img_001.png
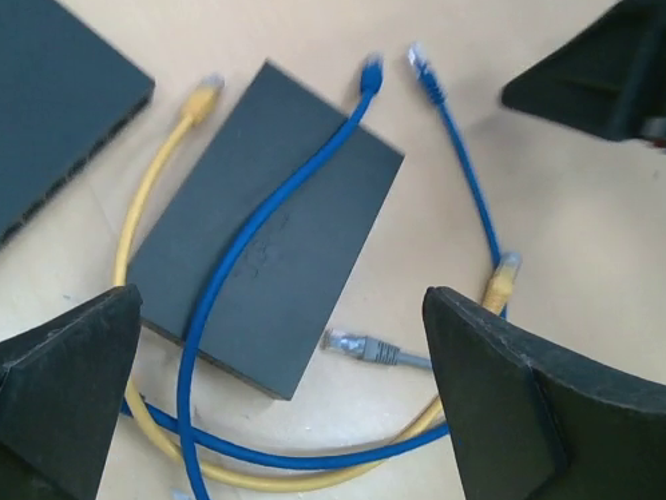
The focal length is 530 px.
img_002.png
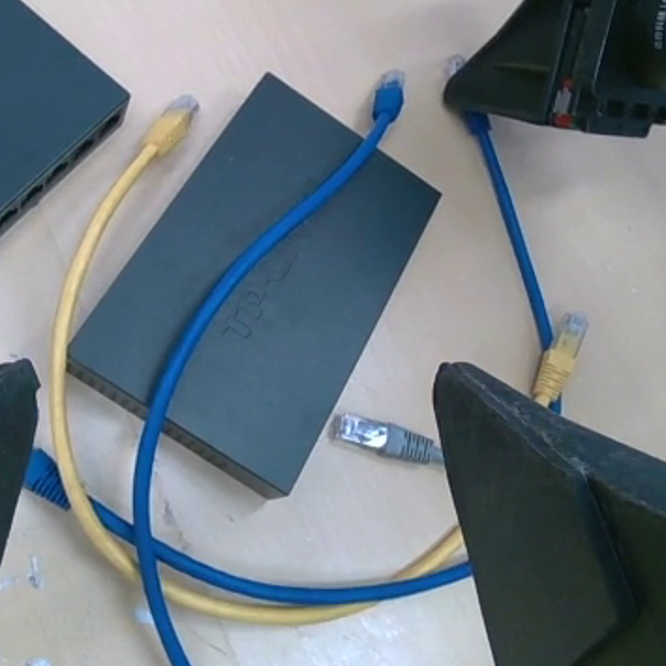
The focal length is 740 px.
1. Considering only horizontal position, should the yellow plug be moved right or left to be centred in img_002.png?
Right
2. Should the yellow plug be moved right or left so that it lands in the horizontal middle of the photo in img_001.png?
Right
